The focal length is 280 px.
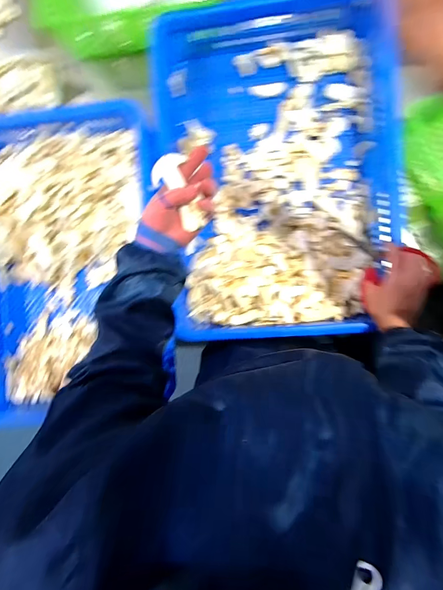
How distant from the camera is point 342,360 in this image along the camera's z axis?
0.27 m

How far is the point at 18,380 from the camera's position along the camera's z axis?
25.92 inches

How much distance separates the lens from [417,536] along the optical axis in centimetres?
15.4

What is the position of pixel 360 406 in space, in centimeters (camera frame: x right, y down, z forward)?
(10.8, 8.6, 21.8)

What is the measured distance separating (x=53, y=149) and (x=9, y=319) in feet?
1.31

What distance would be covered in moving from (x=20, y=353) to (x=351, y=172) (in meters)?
0.81

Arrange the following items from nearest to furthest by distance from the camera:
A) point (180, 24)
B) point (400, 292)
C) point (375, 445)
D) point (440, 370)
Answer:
1. point (375, 445)
2. point (440, 370)
3. point (400, 292)
4. point (180, 24)

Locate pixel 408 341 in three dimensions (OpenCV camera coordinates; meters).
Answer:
(0.265, 0.065, 0.393)

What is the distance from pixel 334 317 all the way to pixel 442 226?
11.20 inches

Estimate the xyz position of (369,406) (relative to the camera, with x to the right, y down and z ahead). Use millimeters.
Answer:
(115, 86, 218)

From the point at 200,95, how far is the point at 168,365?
56.6 cm

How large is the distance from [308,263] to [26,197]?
1.807ft

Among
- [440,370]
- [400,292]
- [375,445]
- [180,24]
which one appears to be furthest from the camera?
[180,24]

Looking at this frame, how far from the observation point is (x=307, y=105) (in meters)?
0.56

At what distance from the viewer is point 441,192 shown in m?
0.53

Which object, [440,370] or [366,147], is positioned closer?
[440,370]

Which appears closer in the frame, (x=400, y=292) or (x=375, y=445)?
(x=375, y=445)

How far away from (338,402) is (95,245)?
1.831 feet

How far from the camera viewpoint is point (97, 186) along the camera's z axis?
56.0cm

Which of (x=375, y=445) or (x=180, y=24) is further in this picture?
(x=180, y=24)

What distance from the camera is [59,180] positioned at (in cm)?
54.9

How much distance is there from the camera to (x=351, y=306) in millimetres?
540

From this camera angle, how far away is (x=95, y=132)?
1.923ft
